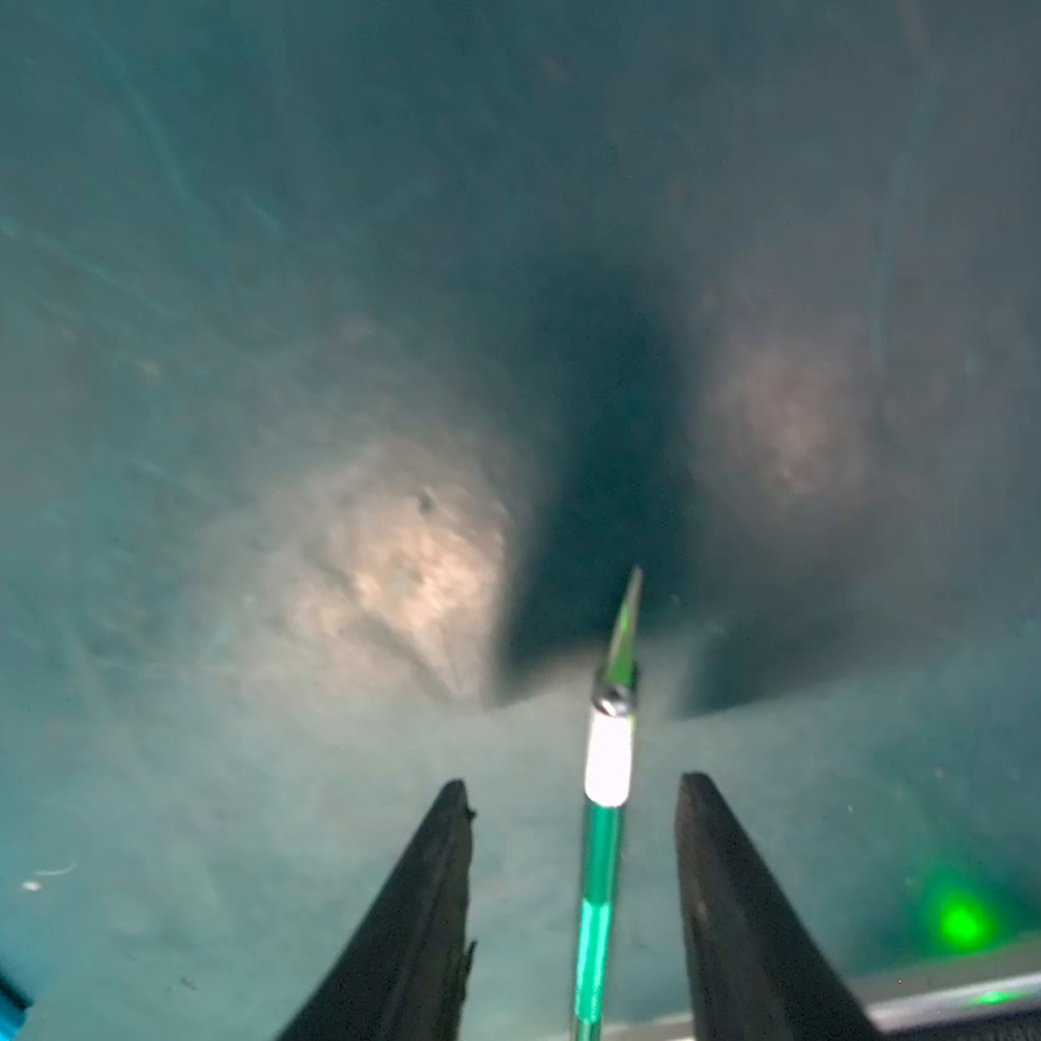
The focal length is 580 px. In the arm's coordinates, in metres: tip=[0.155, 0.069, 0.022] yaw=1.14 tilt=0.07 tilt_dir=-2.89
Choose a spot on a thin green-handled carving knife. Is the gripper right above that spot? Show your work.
Thin green-handled carving knife: pixel (599, 847)
Spot straight below the gripper: (570, 734)
Gap right in the image ≈ 0.006 m
Gap up in the image ≈ -0.026 m
Image right, in the arm's axes = (cos(yaw), sin(yaw)) = (cos(1.14), sin(1.14)) = (0.418, 0.909)
Image up, in the arm's axes = (-sin(yaw), cos(yaw)) = (-0.909, 0.418)
Move = gap right * image right + gap up * image up = 0.006 * (0.418, 0.909) + (-0.026) * (-0.909, 0.418) = (0.026, -0.005) m
Target = tip + move = (0.155, 0.069) + (0.026, -0.005) = (0.181, 0.064) m
Distance to move = sqrt(0.026^2 + (-0.005)^2) = 0.026 m
Lined up (within 0.02 m)? 0.026 >= 0.02, so no
